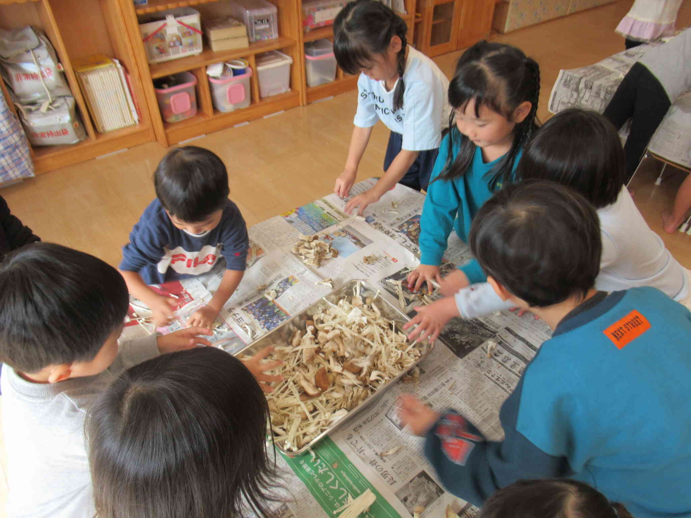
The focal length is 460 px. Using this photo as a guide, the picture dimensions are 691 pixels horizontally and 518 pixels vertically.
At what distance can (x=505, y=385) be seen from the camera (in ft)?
3.09

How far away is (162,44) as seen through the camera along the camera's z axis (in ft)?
7.89

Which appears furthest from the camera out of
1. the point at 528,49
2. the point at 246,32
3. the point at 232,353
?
the point at 528,49

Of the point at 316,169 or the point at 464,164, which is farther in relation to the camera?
the point at 316,169

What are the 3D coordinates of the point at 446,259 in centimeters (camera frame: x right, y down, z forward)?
(28, 0, 126)

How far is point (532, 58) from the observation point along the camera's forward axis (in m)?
1.04

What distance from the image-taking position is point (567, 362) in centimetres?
62

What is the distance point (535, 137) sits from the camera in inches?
33.6

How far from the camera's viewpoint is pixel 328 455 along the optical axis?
0.83 m

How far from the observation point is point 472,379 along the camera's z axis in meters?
0.96

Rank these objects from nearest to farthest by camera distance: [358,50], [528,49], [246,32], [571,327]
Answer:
1. [571,327]
2. [358,50]
3. [246,32]
4. [528,49]

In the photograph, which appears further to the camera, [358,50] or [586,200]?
[358,50]

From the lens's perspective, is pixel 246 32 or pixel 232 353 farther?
pixel 246 32

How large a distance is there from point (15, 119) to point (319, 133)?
1517 millimetres

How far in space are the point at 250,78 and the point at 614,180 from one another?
7.89ft

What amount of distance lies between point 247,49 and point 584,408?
262cm

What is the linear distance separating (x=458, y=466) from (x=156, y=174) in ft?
2.74

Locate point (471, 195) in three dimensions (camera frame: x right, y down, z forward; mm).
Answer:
(336, -171, 1218)

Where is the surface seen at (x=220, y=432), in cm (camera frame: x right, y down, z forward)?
(-15, 21, 55)

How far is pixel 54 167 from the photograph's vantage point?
2.40 m

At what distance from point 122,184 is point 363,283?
5.68 ft

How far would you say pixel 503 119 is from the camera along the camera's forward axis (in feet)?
3.23

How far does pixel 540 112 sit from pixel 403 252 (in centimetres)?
210
